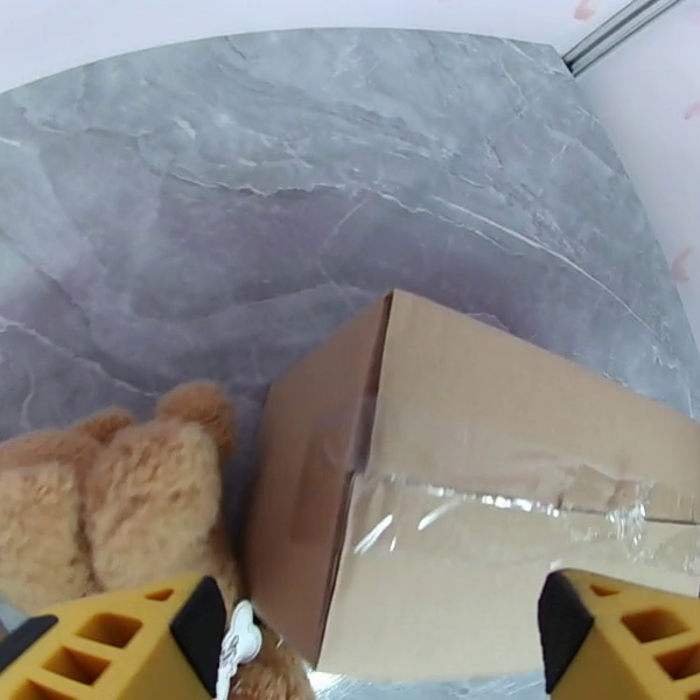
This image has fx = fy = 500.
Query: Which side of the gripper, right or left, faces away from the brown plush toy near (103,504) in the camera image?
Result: right
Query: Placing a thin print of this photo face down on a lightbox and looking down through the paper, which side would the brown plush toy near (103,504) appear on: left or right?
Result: right
